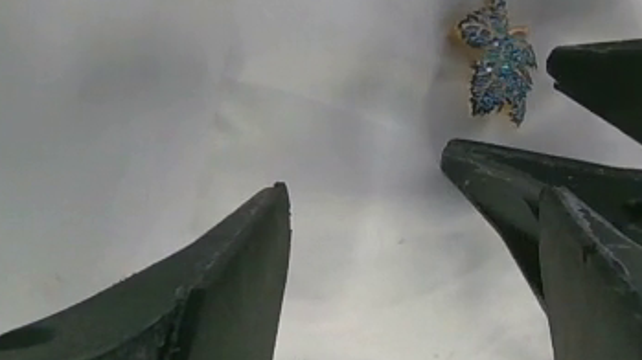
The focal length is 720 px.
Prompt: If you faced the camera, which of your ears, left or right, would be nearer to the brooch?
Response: left

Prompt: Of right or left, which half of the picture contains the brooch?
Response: right

